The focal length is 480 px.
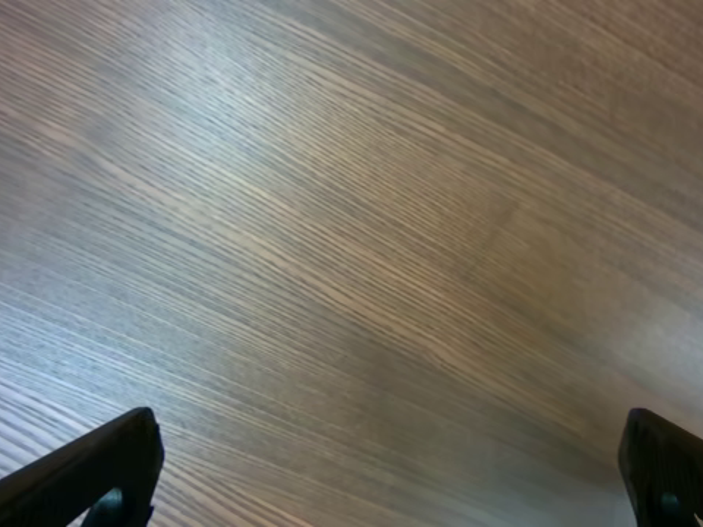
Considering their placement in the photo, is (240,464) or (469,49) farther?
(240,464)

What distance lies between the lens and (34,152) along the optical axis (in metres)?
0.250

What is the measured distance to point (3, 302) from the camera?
0.859 feet

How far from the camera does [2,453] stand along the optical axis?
275mm

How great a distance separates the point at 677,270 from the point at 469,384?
137 millimetres

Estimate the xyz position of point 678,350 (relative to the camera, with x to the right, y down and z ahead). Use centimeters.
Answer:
(19.4, 5.2, 26.3)

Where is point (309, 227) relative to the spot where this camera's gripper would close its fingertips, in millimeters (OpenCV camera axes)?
(-29, -53, 159)

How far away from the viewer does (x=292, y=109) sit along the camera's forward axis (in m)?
0.245

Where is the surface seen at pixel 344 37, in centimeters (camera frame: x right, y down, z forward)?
(-0.3, -11.4, 24.0)

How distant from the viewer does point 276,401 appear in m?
0.269

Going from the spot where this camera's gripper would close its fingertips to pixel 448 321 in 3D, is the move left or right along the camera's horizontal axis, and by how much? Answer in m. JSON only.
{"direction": "right", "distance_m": 0.046}

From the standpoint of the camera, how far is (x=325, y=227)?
0.254 meters

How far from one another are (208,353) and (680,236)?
272mm

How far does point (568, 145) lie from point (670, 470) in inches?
8.18

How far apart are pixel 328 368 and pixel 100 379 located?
123mm

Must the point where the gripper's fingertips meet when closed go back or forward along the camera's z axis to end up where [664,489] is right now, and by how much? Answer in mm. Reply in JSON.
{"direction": "back", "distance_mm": 18}

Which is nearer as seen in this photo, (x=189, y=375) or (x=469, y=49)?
(x=469, y=49)

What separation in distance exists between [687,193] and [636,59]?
8.0 cm

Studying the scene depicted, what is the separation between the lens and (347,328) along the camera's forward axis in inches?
10.32

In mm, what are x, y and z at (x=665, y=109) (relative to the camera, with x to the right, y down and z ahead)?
(171, -84, 242)

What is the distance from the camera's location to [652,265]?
0.838 ft

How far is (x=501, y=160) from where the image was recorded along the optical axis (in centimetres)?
24.8

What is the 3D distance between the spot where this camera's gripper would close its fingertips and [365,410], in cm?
18.2

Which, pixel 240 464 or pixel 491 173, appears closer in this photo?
pixel 491 173

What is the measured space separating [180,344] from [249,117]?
126mm
